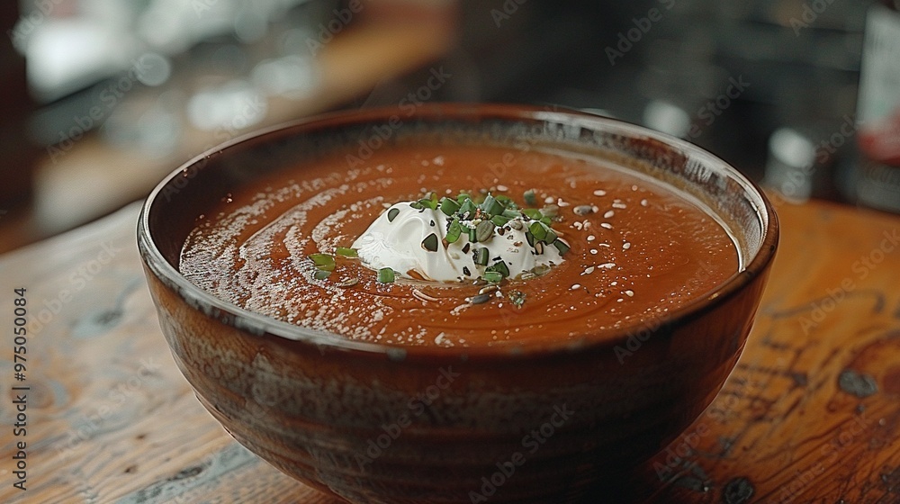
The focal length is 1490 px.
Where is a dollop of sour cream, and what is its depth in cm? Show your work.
Pixel: (442, 256)
Opposite edges: (357, 239), (561, 256)
Size in the image = sqrt((561 - 357)**2 + (256 - 239)**2) = 205 px
Physical size ~ 5.4 cm
Depth = focal length * physical size / size in the image = 1490 * 5.4 / 205 = 39.2 cm
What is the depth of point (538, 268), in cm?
38.8
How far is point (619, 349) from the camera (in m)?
0.329
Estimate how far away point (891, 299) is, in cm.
49.1
